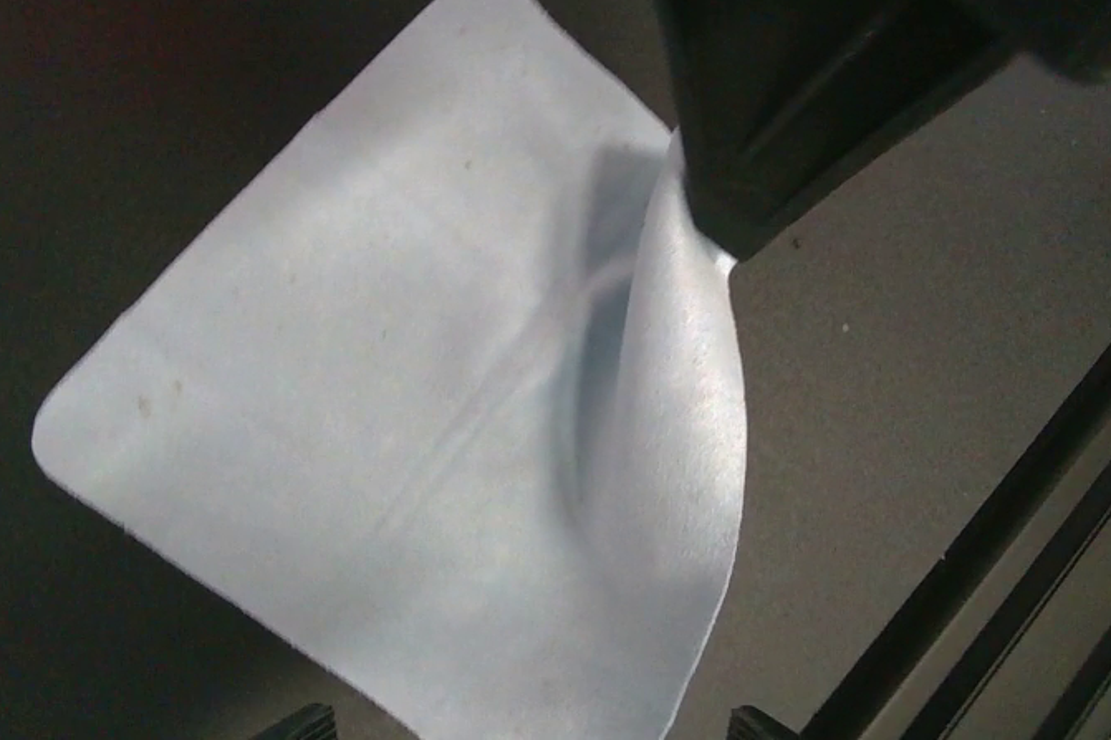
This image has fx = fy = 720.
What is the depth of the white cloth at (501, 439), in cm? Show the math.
True span ≈ 13.0 cm
Edges: (244, 191), (705, 636)
Apparent span = √((705 − 244)² + (636 − 191)²) = 641 px
Distance from the camera = focal length × true span ÷ apparent span = 720 × 13.0 ÷ 641 = 14.6 cm
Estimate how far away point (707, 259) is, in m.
0.142
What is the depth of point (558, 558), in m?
0.154
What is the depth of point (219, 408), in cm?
14.0
